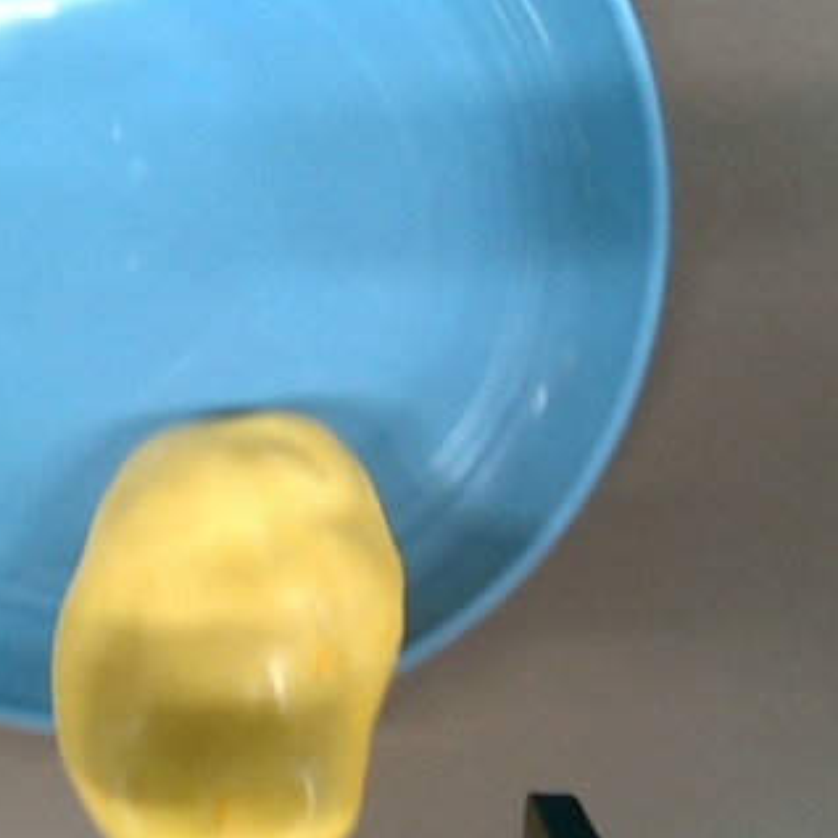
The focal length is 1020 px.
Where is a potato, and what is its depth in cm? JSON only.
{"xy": [227, 649], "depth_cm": 17.5}
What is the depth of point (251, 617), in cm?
17.7
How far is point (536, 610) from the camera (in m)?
0.247
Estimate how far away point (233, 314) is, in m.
0.210
